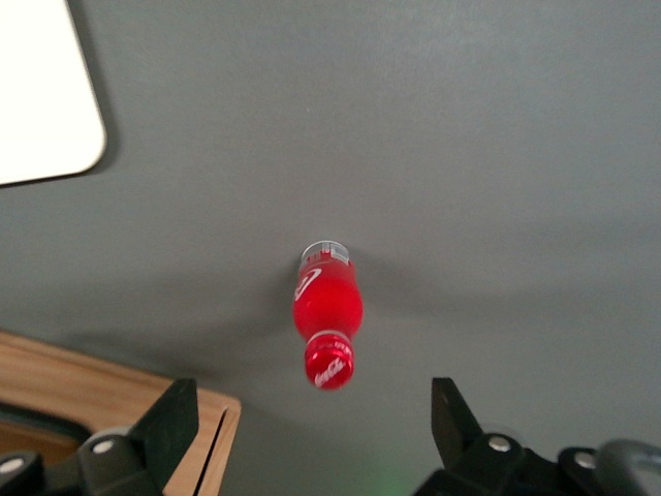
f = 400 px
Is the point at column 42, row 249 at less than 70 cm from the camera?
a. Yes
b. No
a
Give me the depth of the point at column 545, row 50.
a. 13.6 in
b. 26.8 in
a
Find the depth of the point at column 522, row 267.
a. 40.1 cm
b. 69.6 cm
a
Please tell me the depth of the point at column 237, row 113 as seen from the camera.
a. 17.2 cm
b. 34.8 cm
b
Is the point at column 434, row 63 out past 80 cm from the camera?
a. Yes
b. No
b
